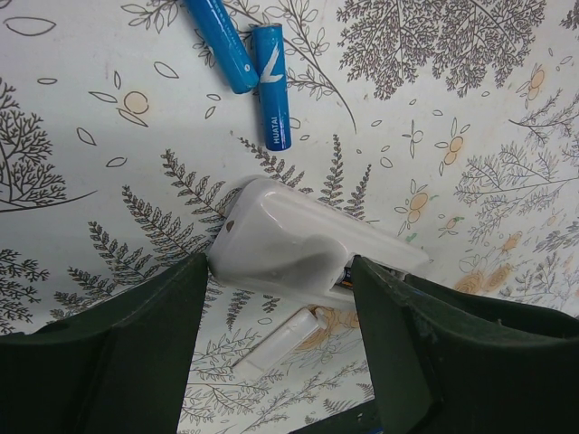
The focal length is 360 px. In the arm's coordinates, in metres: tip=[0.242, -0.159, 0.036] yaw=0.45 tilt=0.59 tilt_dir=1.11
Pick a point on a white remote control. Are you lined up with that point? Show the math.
White remote control: at (303, 243)
Spot straight below the gripper: (276, 259)
Error right in the picture ≈ 0.012 m
Error up in the picture ≈ 0.005 m
Picture right, in the arm's axes = (cos(yaw), sin(yaw)) = (cos(0.45), sin(0.45)) = (0.900, 0.435)
Picture up, in the arm's axes = (-sin(yaw), cos(yaw)) = (-0.435, 0.900)
Move = error right * picture right + error up * picture up = 0.012 * (0.900, 0.435) + 0.005 * (-0.435, 0.900) = (0.009, 0.010) m
New position = tip + move = (0.242, -0.159) + (0.009, 0.010) = (0.251, -0.149) m
Distance to move = sqrt(0.009^2 + 0.010^2) = 0.013 m
Lined up (within 0.02 m)? 0.013 < 0.02, so yes
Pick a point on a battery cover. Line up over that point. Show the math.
Battery cover: at (276, 342)
Spot straight below the gripper: (276, 259)
Error right in the picture ≈ 0.009 m
Error up in the picture ≈ -0.075 m
Picture right, in the arm's axes = (cos(yaw), sin(yaw)) = (cos(0.45), sin(0.45)) = (0.900, 0.435)
Picture up, in the arm's axes = (-sin(yaw), cos(yaw)) = (-0.435, 0.900)
Move = error right * picture right + error up * picture up = 0.009 * (0.900, 0.435) + (-0.075) * (-0.435, 0.900) = (0.041, -0.064) m
New position = tip + move = (0.242, -0.159) + (0.041, -0.064) = (0.283, -0.223) m
Distance to move = sqrt(0.041^2 + (-0.064)^2) = 0.076 m
Lined up before the move (within 0.02 m)? 0.076 >= 0.02, so no
